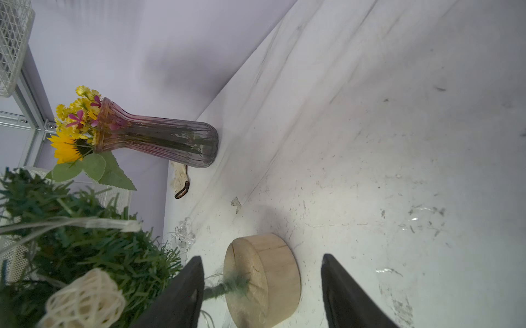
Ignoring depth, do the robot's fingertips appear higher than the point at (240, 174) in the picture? no
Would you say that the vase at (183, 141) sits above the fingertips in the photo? yes
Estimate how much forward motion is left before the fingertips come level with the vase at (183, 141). approximately 0.301 m
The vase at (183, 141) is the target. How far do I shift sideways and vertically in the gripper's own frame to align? left 0.164 m / down 0.054 m
